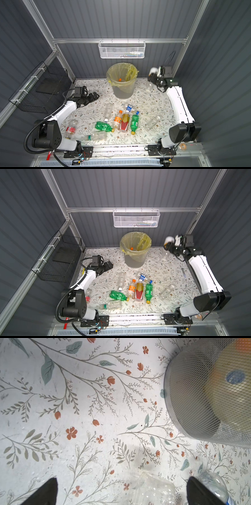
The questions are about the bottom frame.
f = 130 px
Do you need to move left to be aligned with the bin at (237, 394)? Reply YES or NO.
NO
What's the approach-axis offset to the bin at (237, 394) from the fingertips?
Approximately 4.7 inches.
